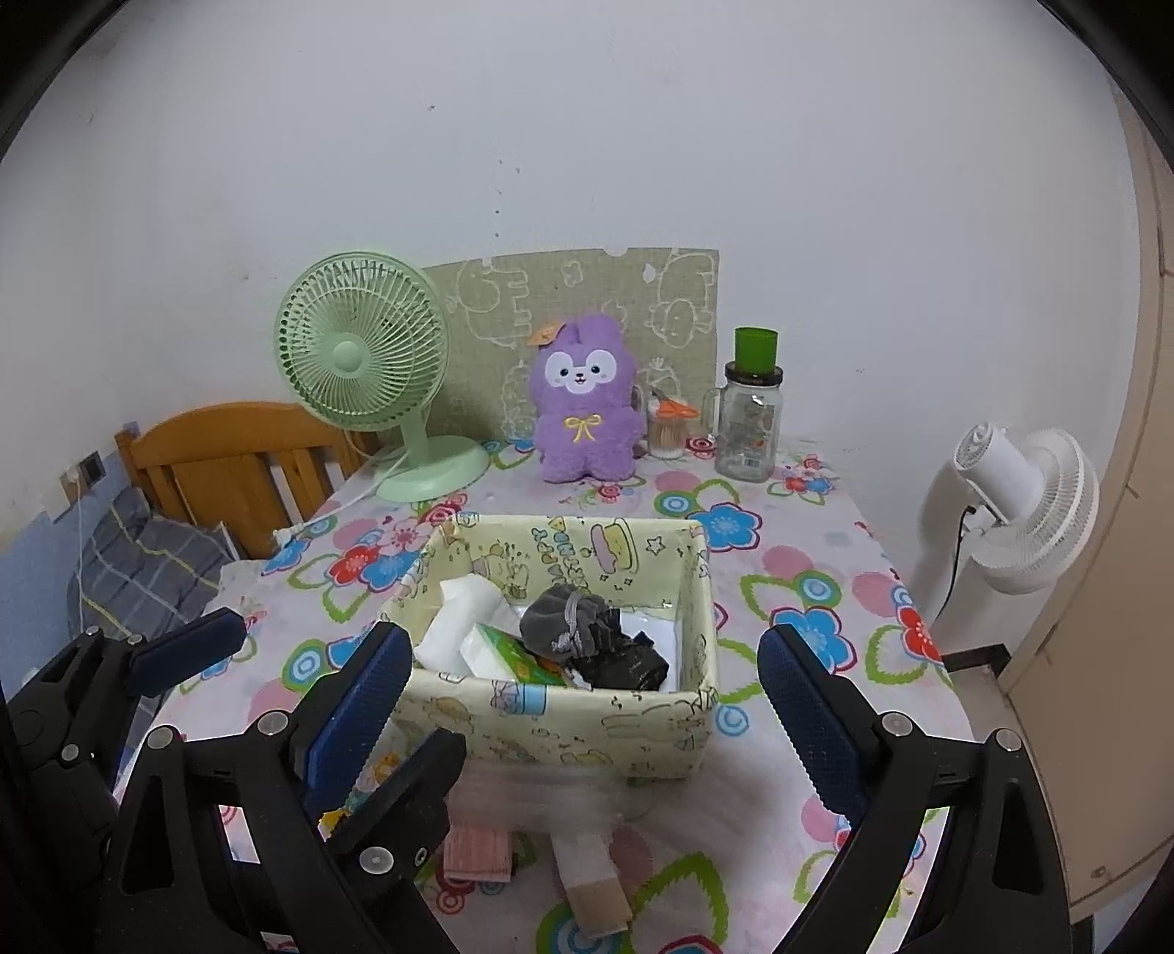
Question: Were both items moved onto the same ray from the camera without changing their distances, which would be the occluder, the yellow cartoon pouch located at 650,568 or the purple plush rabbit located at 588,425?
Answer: The yellow cartoon pouch

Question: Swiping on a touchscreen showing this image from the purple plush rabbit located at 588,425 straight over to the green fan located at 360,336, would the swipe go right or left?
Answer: Left

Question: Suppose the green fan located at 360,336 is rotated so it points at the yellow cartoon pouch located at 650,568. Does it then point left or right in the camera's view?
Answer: Right

